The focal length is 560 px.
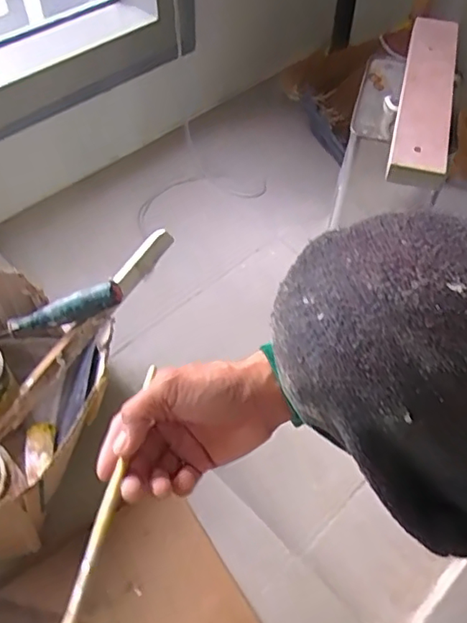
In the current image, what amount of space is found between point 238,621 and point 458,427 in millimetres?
359

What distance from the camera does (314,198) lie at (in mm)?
844

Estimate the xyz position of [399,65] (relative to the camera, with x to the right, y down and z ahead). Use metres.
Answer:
(0.193, -0.286, 0.636)

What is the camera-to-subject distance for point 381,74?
62.6 centimetres

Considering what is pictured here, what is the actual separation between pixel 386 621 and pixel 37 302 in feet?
1.477

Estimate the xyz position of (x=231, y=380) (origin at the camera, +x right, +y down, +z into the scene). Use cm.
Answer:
(-0.1, 4.9, 40.1)

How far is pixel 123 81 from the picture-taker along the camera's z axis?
2.686 ft

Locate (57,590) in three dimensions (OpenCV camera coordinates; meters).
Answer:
(-0.151, 0.239, 0.491)

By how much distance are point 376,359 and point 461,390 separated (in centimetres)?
3.2

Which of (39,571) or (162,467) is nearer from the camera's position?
(162,467)

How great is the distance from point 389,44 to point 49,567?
90.1 centimetres

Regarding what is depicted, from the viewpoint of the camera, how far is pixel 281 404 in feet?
1.377

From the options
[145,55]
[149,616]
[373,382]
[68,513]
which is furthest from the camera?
[145,55]

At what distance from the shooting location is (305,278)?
0.801 feet

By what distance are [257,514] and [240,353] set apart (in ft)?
0.821

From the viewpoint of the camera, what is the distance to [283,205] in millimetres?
843

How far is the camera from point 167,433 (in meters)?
0.439

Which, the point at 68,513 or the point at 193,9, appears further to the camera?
the point at 193,9

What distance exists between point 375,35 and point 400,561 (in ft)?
2.844

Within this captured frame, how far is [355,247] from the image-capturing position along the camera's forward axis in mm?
229

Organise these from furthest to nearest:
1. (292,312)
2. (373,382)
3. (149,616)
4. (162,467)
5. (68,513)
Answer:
(68,513), (149,616), (162,467), (292,312), (373,382)

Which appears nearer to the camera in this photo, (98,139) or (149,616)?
(149,616)

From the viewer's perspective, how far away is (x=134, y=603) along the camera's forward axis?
480 mm
